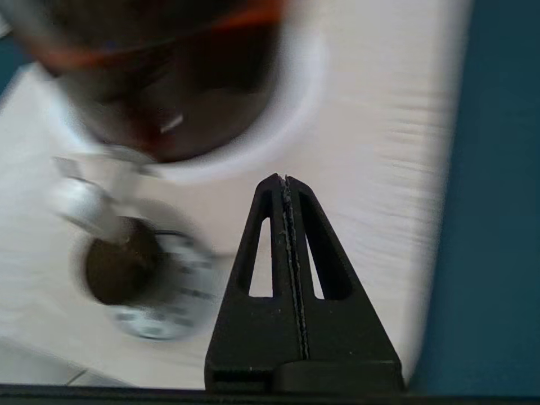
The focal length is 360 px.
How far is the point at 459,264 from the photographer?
48.2 cm

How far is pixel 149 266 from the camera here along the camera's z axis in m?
0.286

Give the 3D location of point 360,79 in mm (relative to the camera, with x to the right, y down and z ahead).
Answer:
(137, -188, 559)

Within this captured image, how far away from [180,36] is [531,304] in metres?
0.550

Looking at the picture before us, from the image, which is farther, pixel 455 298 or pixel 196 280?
pixel 455 298

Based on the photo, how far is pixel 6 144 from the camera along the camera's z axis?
1.663 ft

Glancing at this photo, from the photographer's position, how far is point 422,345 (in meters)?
0.444

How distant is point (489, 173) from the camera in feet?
1.740

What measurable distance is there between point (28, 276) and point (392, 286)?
0.459 m

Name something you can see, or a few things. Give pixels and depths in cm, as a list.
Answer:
- cup (120, 270): 28.2 cm

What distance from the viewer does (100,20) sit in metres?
0.147

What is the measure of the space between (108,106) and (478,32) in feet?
2.139

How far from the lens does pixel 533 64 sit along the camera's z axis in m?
0.610

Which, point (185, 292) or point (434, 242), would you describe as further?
point (434, 242)

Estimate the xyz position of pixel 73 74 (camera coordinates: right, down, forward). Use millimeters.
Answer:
(-101, -66, 177)

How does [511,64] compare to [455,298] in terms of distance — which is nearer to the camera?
[455,298]

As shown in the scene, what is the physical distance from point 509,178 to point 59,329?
0.643 metres

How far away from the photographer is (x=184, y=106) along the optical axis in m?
0.203
